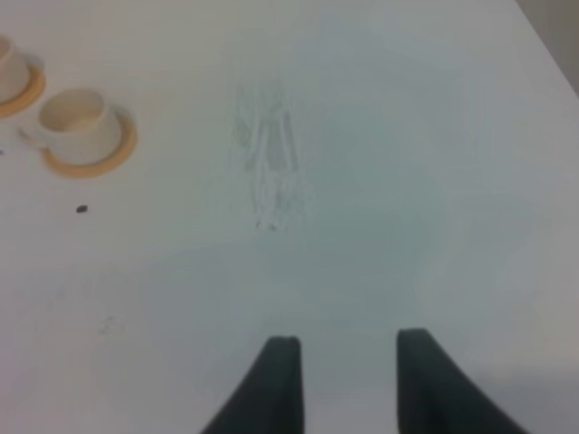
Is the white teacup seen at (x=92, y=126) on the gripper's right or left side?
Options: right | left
left
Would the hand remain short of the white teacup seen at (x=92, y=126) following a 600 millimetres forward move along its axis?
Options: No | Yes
No
